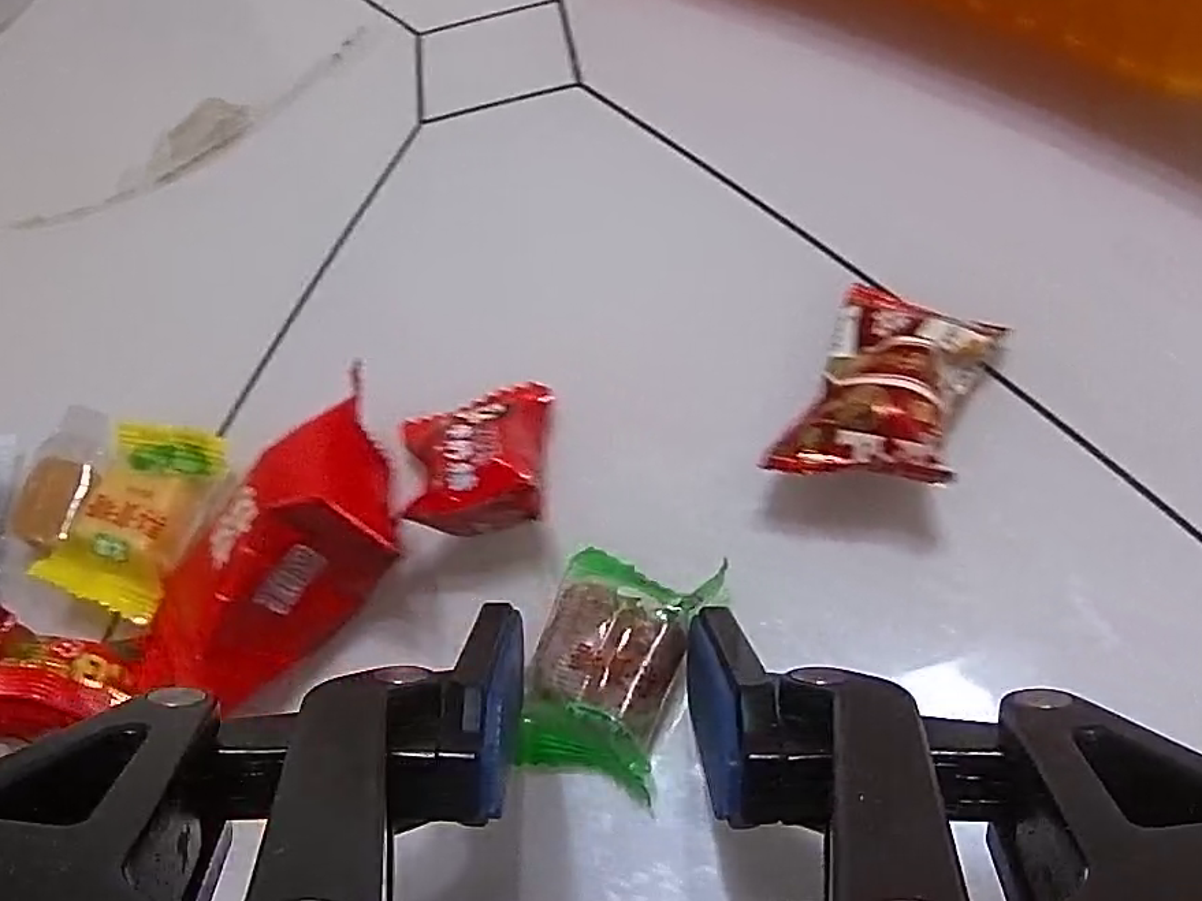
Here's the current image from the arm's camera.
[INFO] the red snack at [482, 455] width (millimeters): 23
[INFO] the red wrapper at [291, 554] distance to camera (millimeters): 173
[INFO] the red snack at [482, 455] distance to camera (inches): 7.3
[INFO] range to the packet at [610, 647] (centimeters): 14.2
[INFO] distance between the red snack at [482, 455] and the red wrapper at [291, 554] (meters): 0.039
